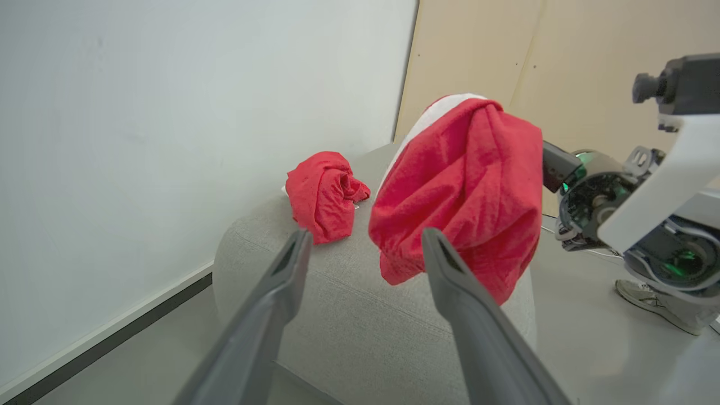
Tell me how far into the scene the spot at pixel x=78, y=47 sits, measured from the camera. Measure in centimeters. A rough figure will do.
38 cm
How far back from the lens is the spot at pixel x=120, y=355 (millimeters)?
565 mm
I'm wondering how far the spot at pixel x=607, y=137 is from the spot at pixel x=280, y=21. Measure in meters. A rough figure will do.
1.30 m
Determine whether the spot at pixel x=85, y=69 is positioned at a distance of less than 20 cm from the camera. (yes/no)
No
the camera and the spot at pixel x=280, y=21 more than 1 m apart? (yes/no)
No
